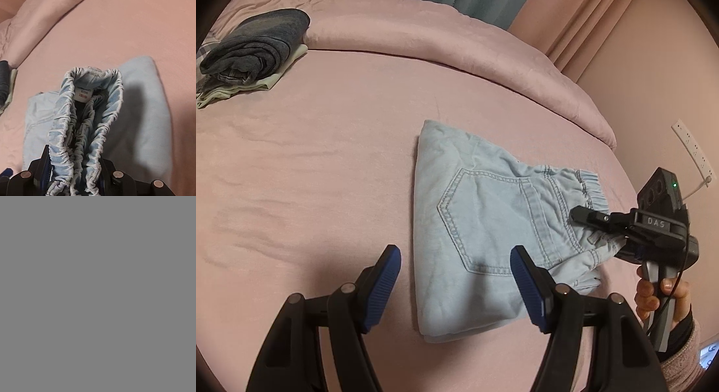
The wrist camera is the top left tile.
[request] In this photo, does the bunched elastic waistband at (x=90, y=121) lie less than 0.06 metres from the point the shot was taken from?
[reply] no
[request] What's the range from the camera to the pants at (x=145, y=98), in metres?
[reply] 0.130 metres
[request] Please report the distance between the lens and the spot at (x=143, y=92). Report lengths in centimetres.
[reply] 13.4 centimetres
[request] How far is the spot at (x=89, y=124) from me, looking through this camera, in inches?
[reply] 3.8 inches
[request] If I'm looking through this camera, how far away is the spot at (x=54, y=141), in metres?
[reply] 0.078 metres
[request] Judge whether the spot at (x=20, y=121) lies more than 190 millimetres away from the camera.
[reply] yes
